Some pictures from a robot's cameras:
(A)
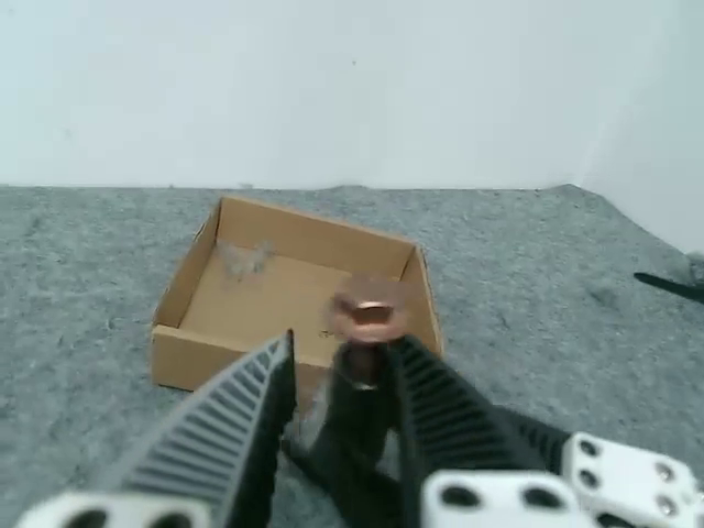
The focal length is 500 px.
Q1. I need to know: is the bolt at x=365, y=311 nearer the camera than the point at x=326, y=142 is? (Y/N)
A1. Y

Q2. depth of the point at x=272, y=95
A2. 51.8 centimeters

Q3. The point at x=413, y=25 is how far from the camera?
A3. 53.4 centimeters

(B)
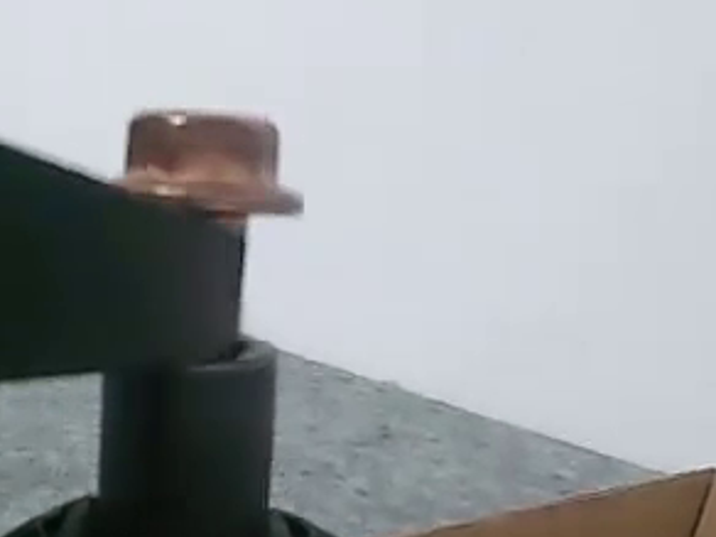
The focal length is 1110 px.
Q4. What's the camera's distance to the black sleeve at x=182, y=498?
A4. 11.4 centimeters

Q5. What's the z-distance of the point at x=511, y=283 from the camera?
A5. 50.7 centimeters

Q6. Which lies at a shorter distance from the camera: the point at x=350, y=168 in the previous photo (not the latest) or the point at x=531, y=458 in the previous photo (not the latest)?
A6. The point at x=531, y=458 in the previous photo (not the latest)

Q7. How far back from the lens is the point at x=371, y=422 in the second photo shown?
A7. 51.2 centimeters

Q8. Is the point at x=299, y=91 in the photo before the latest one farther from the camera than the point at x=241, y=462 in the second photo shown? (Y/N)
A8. Y

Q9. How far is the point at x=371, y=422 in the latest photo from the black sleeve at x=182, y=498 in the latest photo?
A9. 40.1 centimeters

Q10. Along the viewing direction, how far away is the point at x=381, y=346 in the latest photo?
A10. 54.3 centimeters

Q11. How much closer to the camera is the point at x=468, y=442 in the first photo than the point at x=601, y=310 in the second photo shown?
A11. 40.8 centimeters

